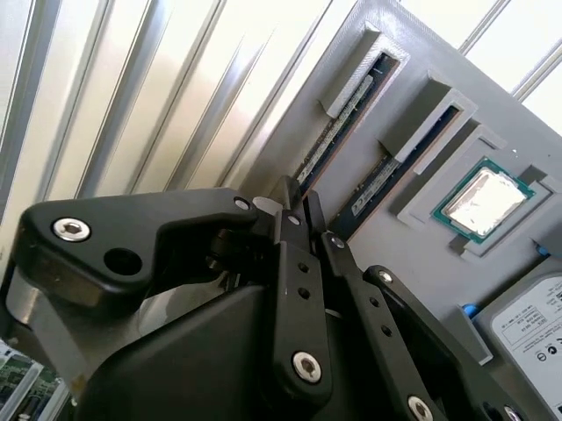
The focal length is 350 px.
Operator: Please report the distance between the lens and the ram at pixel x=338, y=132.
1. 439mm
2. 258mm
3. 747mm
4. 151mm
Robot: 4
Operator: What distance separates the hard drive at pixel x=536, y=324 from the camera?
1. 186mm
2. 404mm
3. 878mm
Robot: 1
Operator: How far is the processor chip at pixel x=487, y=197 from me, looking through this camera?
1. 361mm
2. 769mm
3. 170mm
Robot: 3
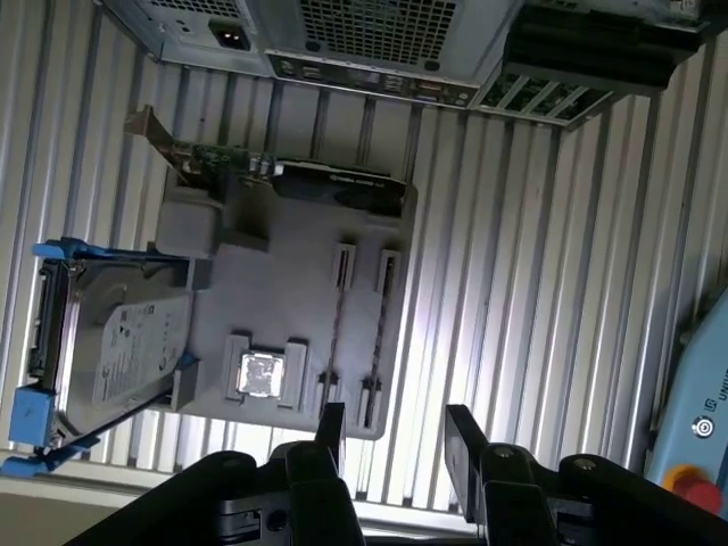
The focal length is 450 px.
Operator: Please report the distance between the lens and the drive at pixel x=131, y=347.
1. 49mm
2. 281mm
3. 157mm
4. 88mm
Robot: 2
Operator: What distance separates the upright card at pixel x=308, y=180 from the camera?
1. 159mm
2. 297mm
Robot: 2
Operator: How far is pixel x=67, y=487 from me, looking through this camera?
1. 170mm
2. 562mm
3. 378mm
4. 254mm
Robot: 3
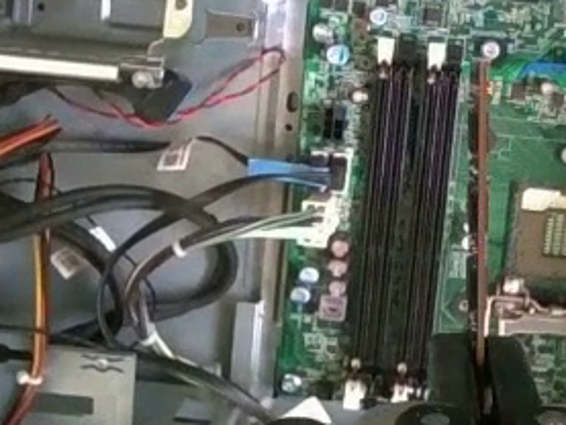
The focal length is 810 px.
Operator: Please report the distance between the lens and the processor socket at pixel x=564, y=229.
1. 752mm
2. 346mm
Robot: 2
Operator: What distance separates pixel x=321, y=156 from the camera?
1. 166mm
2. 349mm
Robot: 2
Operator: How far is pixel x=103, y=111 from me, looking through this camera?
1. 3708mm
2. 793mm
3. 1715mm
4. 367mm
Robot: 4
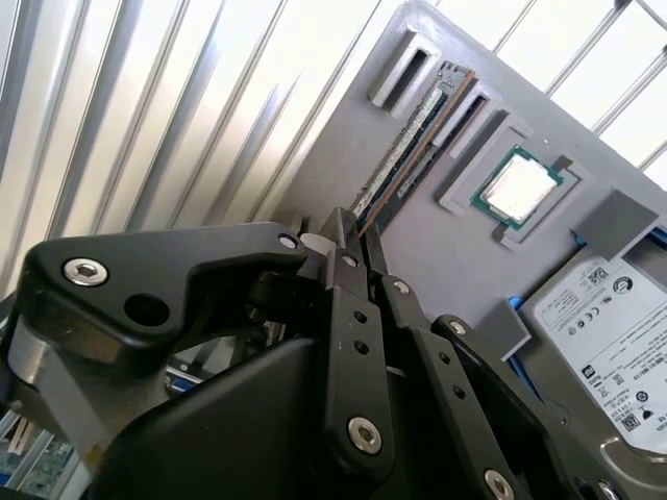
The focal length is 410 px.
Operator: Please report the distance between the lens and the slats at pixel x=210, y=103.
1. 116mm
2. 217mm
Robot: 2
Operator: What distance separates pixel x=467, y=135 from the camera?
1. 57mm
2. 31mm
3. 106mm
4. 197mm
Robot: 4
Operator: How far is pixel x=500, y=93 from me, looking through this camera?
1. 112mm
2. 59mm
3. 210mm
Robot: 3
